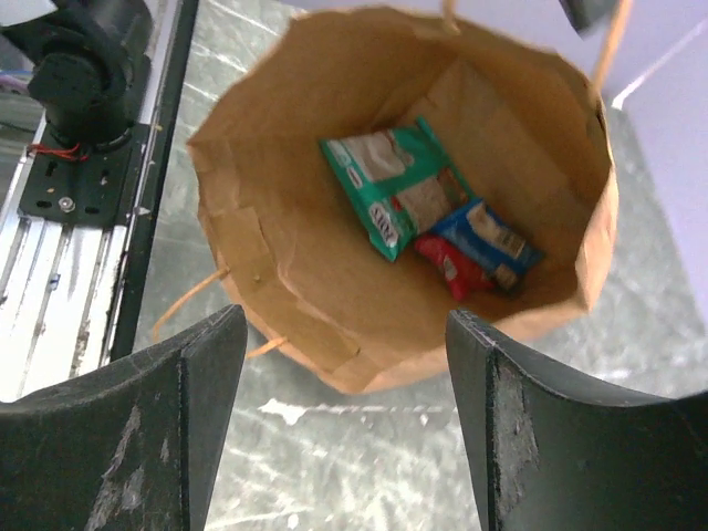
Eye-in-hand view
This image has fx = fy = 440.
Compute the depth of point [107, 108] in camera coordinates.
~34.8 cm

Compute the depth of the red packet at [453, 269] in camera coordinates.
~44.3 cm

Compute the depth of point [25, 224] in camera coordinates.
~35.3 cm

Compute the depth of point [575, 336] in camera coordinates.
~50.9 cm

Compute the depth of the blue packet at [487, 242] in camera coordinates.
~46.1 cm

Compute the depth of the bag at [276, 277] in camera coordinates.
~34.5 cm

